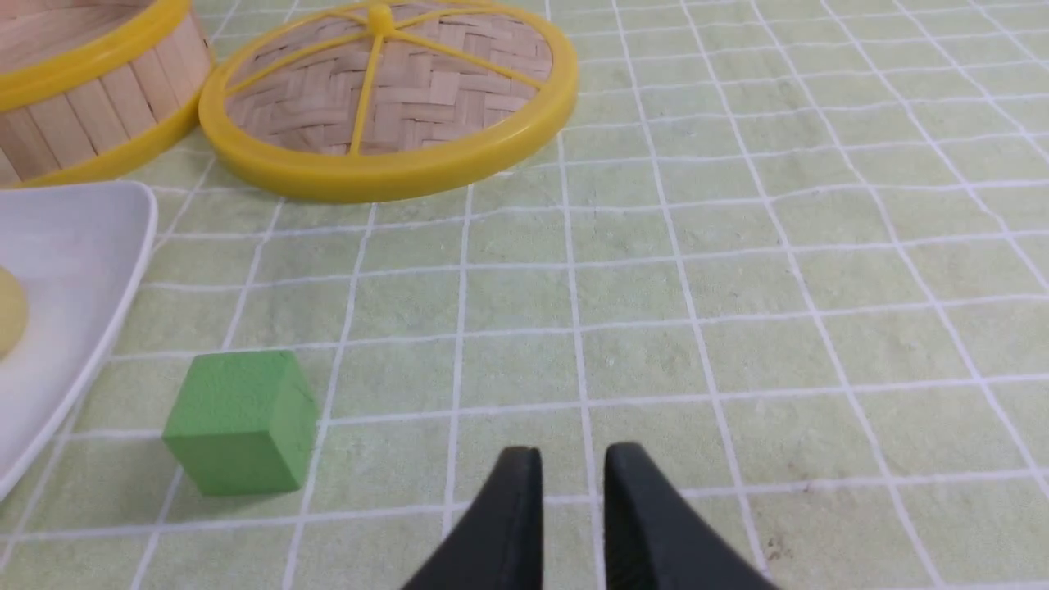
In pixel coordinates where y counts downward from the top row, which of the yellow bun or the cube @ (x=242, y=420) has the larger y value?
the cube

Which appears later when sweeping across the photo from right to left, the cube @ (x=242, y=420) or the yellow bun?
the yellow bun

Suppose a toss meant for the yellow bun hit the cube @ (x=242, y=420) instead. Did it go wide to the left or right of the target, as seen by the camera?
right

